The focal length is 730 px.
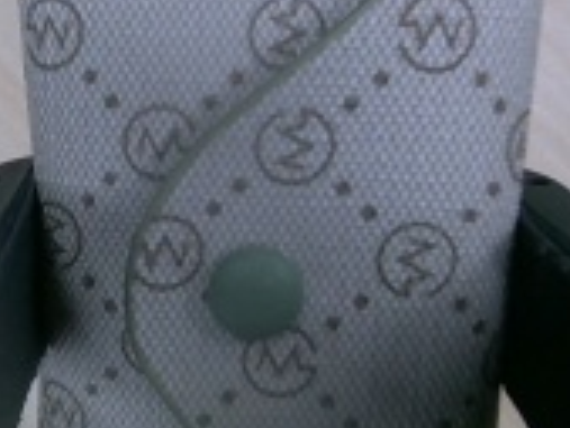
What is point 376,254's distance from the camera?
0.080m

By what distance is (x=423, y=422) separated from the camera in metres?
0.086

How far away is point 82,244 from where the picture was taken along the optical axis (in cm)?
8.2

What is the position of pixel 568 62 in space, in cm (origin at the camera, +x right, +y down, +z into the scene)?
(7.3, -4.0, 20.1)

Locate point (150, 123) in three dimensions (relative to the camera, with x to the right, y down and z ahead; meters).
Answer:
(-0.015, -0.010, 0.077)

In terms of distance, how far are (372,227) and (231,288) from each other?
16 mm

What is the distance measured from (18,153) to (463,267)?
0.151 metres

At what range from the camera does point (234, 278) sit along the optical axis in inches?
3.10

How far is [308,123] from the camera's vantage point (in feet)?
0.247

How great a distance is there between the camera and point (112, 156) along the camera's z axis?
78 mm

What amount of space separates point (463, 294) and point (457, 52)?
0.026 metres

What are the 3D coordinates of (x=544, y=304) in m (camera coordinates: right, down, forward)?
(0.027, 0.010, 0.083)

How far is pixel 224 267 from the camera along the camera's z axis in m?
0.079

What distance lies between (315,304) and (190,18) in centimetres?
3.3

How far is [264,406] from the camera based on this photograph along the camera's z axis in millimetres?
84

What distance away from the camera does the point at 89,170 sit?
7.9 cm
